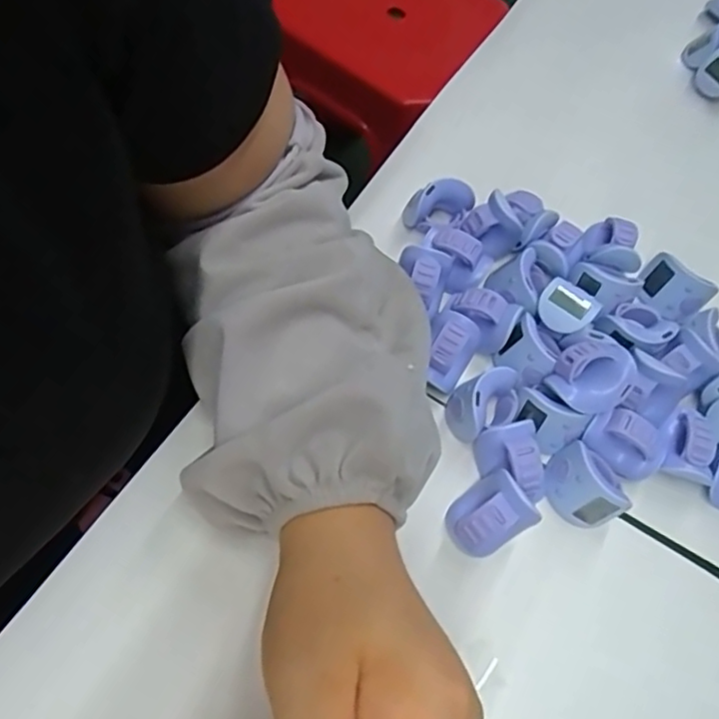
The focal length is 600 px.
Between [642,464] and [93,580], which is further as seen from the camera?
[642,464]

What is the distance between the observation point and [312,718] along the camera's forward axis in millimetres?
170

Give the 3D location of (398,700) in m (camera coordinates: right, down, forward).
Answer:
(0.011, 0.097, 0.172)

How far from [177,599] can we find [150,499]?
4.6 centimetres

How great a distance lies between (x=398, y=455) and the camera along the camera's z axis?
223mm

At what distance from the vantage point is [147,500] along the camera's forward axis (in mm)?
275

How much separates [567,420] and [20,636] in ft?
0.871

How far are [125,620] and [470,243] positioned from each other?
254 mm

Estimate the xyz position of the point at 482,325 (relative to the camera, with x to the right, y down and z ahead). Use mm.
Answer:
(67, -19, 325)

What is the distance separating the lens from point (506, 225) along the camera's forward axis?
0.343 metres

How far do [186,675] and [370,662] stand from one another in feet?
0.392

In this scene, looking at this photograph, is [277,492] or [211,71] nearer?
[277,492]

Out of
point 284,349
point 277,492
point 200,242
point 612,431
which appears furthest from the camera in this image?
point 612,431

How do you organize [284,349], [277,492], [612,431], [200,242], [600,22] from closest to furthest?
[277,492] → [284,349] → [200,242] → [612,431] → [600,22]

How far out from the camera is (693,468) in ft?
0.996

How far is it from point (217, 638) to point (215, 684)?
1.8cm

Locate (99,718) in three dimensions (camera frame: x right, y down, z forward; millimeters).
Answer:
(-108, 148, 249)

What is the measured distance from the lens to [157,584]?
267 mm

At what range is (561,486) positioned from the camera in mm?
301

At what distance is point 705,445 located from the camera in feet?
0.998

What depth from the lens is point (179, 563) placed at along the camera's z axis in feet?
0.886

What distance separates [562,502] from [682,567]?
70 millimetres

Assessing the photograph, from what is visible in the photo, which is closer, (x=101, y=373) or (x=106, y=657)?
(x=106, y=657)
